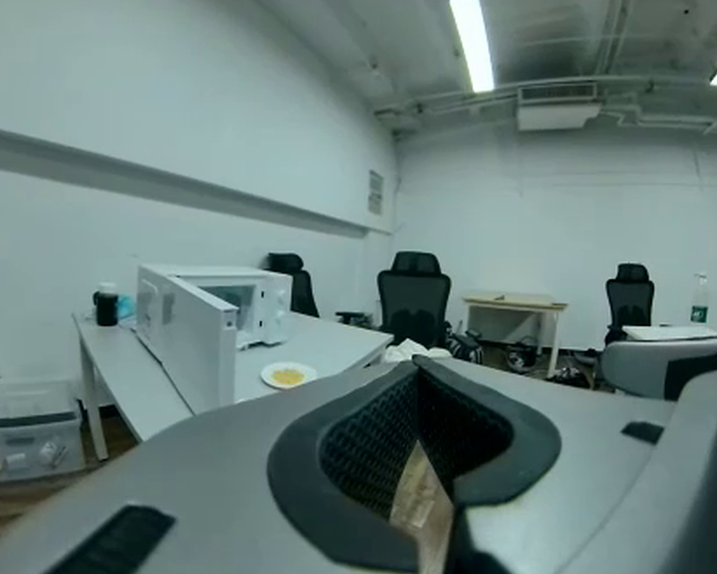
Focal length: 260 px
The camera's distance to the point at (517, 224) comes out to 3.28m.
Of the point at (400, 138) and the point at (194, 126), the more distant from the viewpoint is the point at (400, 138).
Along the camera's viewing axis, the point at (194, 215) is 1.50m out.
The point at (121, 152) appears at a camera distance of 0.92m.
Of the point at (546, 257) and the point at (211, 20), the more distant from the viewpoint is the point at (546, 257).
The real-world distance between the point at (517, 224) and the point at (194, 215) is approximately 3.72m.
